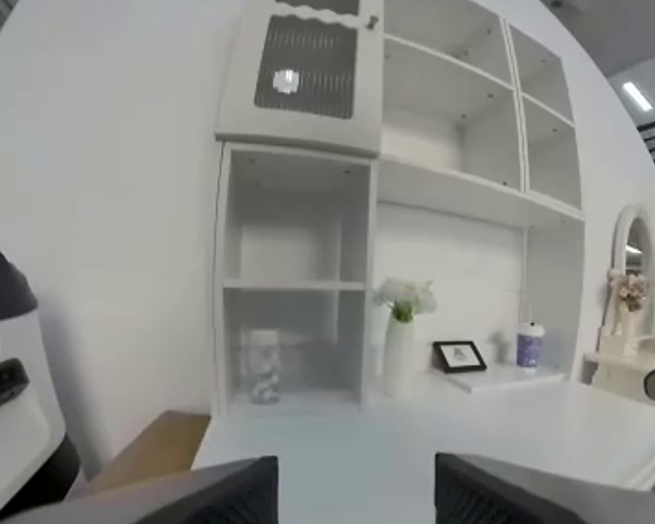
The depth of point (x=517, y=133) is 24.9 inches.
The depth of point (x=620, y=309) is 37.0 inches.
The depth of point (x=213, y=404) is 17.4 inches.
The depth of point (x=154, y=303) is 26.6 inches.
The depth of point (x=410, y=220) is 32.0 inches.
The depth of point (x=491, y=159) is 28.7 inches.
